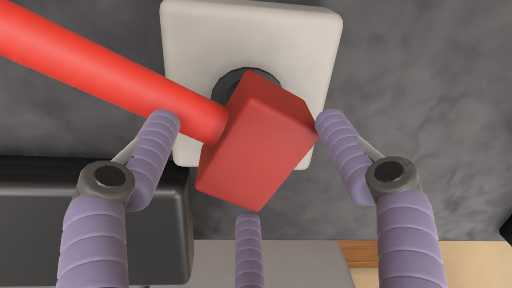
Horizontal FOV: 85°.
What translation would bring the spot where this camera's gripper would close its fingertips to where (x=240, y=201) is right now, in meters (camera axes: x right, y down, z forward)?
(-0.005, 0.019, 0.020)

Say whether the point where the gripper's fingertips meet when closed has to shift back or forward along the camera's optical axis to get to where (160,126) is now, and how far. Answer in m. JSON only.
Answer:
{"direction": "back", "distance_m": 0.023}

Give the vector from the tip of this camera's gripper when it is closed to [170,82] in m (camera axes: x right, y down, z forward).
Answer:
(-0.037, -0.041, 0.001)

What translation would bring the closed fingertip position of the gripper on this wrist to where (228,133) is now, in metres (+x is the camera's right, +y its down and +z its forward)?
(-0.009, -0.017, -0.002)

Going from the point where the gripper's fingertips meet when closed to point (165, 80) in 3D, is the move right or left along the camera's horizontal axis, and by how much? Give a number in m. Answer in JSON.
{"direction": "left", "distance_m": 0.039}

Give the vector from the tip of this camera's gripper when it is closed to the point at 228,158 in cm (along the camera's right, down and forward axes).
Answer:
(-1.0, -0.5, 0.4)

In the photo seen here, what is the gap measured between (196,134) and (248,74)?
0.041m

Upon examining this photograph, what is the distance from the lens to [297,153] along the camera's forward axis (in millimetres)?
134

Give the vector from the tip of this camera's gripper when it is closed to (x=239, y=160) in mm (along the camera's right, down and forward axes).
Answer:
(-4, -4, 5)

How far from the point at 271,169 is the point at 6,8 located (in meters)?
0.127

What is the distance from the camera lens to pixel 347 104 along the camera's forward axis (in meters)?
0.256

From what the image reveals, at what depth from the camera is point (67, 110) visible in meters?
0.242

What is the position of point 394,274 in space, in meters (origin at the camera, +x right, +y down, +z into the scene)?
(0.031, 0.029, 0.061)

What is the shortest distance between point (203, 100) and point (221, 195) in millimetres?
50

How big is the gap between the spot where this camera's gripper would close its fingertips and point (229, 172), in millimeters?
13

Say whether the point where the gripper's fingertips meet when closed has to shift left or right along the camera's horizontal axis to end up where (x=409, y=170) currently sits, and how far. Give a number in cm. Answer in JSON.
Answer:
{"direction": "right", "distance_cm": 4.6}

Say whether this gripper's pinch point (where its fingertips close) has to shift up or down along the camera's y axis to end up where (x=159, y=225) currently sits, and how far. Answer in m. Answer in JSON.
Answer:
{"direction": "down", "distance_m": 0.063}

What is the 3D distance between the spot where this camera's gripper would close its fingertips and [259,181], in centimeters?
1.6

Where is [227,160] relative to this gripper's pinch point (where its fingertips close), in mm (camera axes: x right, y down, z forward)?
(-10, -4, 4)

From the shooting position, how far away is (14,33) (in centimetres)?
10.7
